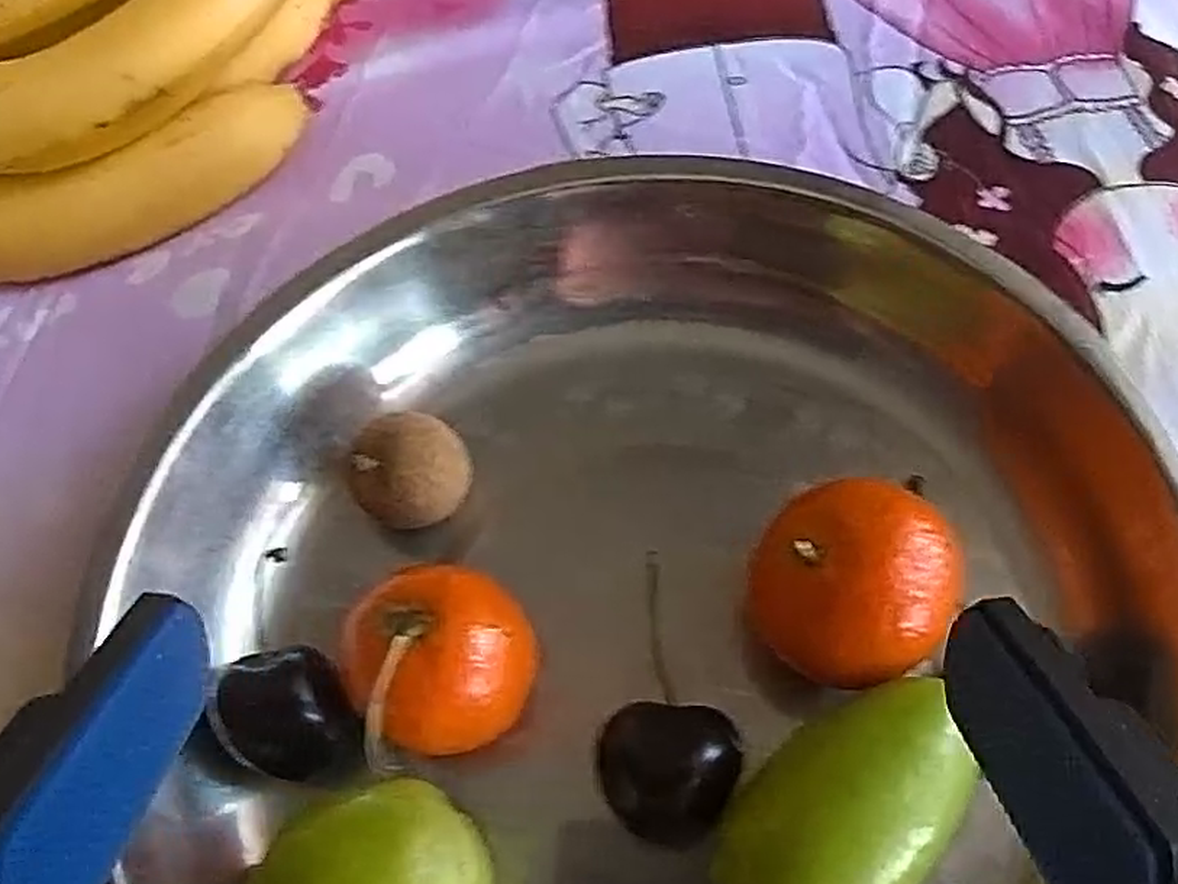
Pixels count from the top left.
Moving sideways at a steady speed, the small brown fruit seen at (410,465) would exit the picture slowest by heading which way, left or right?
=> right
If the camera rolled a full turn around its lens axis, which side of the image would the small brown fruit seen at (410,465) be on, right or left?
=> left
